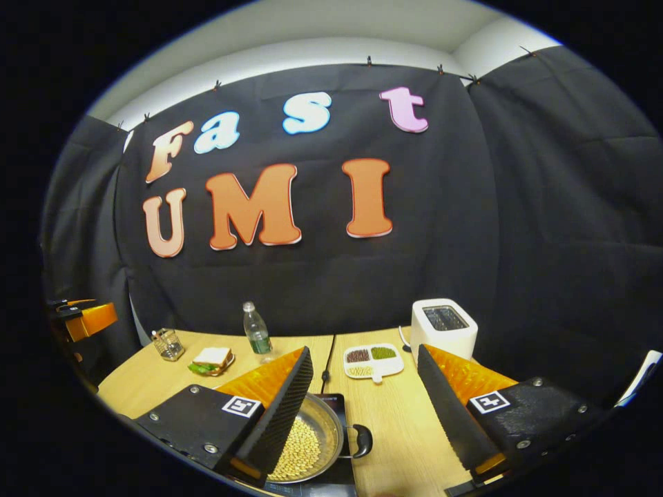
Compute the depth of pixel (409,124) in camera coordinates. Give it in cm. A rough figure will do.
67cm.

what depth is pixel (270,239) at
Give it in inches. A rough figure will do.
28in.

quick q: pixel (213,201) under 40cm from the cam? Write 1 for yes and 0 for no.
0

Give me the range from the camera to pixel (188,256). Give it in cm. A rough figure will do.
73cm.

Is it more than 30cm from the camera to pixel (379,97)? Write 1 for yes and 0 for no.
1

